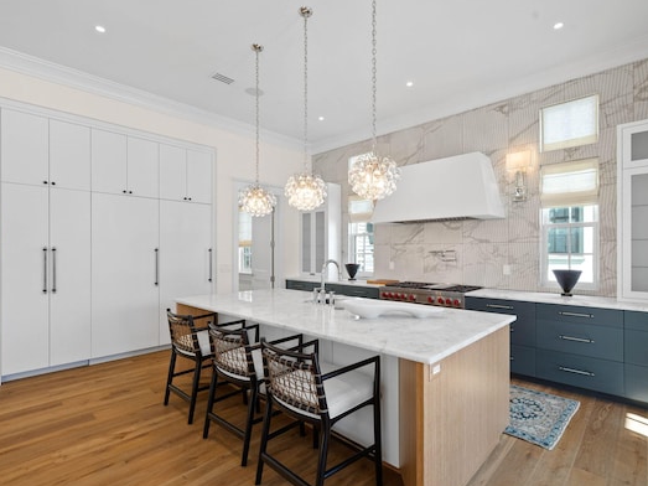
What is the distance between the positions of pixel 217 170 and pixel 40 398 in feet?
10.9

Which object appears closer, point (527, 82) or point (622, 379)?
point (622, 379)

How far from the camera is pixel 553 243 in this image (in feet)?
12.0

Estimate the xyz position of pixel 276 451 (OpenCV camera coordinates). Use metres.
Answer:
(-0.30, 1.38, 2.31)

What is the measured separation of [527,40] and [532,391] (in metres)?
3.23

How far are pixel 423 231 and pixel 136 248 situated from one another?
3.71 m

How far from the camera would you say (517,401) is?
290 centimetres

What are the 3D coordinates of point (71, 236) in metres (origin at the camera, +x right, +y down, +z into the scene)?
(-2.76, -0.07, 4.05)

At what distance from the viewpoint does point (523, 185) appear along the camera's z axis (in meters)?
3.83

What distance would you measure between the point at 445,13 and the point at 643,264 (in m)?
2.75

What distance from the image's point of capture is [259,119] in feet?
17.6

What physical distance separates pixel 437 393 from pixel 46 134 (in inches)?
179

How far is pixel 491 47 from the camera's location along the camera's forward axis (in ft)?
10.7

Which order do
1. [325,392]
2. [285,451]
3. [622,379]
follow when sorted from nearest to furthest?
[325,392], [285,451], [622,379]

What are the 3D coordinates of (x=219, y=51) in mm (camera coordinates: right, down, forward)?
(-1007, -1874, 3545)

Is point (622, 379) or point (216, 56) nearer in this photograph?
point (622, 379)

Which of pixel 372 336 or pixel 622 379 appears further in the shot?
pixel 622 379

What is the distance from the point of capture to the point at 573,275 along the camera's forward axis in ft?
10.5

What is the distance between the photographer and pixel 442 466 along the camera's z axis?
169 centimetres

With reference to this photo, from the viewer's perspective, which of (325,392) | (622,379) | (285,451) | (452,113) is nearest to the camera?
(325,392)

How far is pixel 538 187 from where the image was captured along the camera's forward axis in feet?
12.3

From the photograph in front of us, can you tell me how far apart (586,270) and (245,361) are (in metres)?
3.44

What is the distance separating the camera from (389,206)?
461 cm
